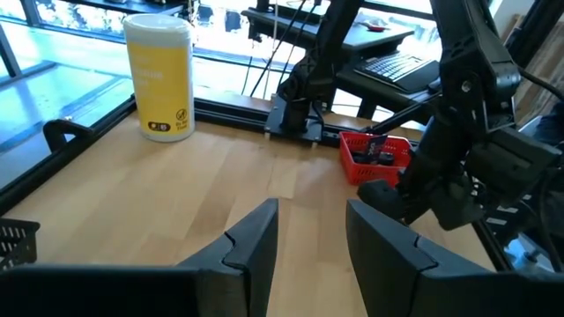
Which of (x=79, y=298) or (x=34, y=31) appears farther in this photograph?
(x=34, y=31)

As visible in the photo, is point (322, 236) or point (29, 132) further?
point (29, 132)

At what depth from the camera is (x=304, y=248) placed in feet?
1.36

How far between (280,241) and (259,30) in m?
0.84

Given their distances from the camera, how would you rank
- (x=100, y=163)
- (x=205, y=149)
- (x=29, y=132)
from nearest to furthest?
(x=100, y=163) < (x=205, y=149) < (x=29, y=132)

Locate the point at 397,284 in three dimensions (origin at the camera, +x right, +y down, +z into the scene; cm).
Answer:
(2.6, 2.9, 6.7)

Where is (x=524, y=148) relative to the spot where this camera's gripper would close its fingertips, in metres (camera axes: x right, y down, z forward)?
(0.239, -0.033, 0.184)

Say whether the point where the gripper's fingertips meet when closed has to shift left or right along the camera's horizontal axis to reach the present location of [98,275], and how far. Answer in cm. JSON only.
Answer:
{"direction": "left", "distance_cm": 3.3}

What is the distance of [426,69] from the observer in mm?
977

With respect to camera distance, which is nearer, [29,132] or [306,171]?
[306,171]

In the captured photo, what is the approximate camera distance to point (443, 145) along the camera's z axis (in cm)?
35.0

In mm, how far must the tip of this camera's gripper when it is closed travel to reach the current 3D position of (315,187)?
420

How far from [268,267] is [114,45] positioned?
4.01 meters

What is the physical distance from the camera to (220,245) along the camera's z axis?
6.7cm

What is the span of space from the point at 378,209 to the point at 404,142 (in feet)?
0.87

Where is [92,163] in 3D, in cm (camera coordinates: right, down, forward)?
(-32.8, 0.3, 48.4)

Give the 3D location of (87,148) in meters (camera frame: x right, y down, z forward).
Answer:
(-0.355, -0.023, 0.510)

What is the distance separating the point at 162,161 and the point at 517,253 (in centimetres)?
145.6

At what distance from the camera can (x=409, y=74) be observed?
89.6cm

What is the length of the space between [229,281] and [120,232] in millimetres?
408

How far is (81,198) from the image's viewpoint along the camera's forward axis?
16.56 inches

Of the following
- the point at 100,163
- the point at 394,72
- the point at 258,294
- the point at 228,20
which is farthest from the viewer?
the point at 228,20

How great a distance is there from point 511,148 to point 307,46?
0.72m

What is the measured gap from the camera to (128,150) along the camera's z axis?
52.7 cm

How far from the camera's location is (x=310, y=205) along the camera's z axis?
1.595 feet

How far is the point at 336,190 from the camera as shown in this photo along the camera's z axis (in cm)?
52.9

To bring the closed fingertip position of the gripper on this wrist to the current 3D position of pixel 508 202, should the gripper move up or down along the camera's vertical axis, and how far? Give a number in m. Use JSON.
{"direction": "down", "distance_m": 0.026}
